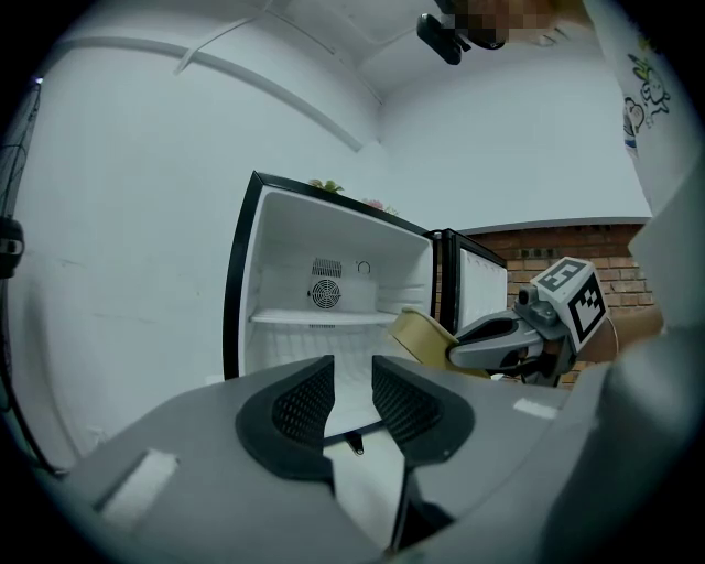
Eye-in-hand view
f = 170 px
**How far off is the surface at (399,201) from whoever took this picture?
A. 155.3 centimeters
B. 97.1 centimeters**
B

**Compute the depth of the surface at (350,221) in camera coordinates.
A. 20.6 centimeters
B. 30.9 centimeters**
B

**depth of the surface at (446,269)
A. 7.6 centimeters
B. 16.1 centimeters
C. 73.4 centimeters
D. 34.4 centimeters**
D

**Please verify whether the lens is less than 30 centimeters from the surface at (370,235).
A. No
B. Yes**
A

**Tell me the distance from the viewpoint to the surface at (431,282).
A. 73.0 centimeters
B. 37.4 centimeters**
B

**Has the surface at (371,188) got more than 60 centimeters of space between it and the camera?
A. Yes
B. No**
A

